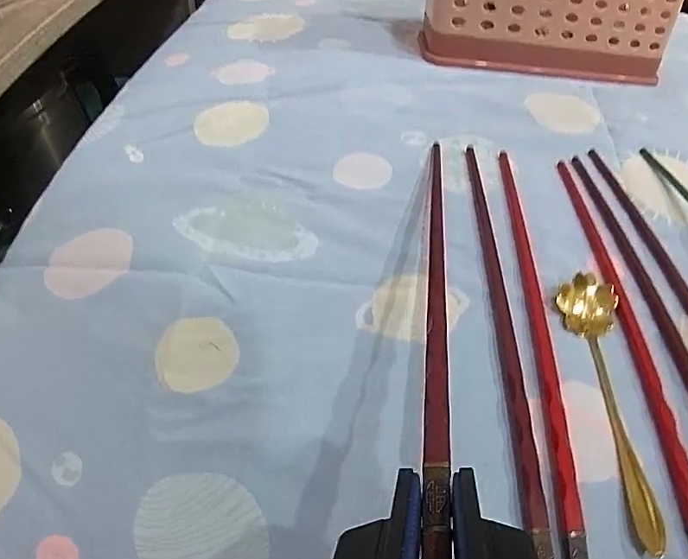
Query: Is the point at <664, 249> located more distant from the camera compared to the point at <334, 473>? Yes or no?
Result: Yes
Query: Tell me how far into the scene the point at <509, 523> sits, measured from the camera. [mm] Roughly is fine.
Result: 156 millimetres
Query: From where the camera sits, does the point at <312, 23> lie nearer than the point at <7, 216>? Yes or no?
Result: Yes
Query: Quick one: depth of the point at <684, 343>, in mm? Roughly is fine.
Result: 198 millimetres
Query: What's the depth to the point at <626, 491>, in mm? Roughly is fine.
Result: 159 millimetres
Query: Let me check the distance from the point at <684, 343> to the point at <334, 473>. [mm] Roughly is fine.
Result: 161 millimetres
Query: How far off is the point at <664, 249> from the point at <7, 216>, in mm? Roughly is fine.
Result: 553 millimetres
